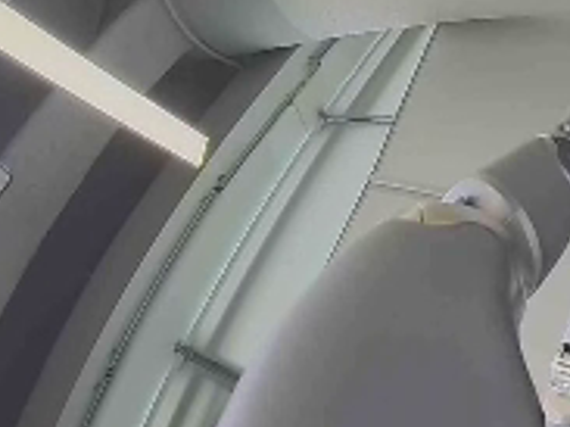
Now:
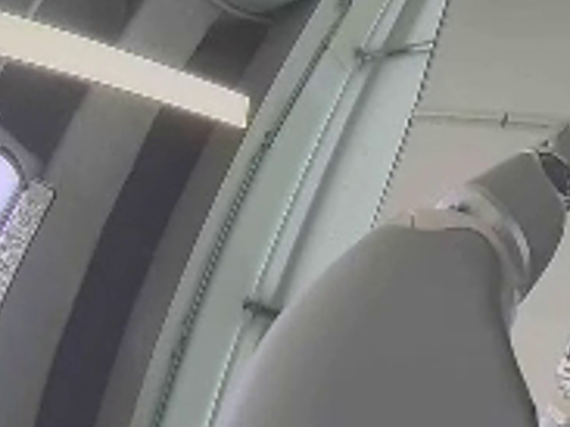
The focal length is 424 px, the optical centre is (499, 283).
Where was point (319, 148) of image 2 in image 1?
[270, 202]
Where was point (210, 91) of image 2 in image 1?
[169, 123]
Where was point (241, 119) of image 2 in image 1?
[197, 158]
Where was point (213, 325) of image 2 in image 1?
[142, 362]
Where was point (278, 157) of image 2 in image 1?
[229, 203]
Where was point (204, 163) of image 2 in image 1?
[153, 194]
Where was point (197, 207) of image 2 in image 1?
[142, 237]
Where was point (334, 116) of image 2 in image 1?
[289, 174]
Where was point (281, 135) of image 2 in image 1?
[235, 181]
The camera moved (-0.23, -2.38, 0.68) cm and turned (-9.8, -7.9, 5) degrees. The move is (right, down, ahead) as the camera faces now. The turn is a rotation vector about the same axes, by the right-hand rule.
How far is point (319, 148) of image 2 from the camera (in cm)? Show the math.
In image 1: (270, 202)
Lens distortion: too large to triangulate
Depth ~ 183.2 cm
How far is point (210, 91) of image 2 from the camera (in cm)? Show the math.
In image 1: (169, 123)
Lens distortion: too large to triangulate
Depth ~ 116.5 cm
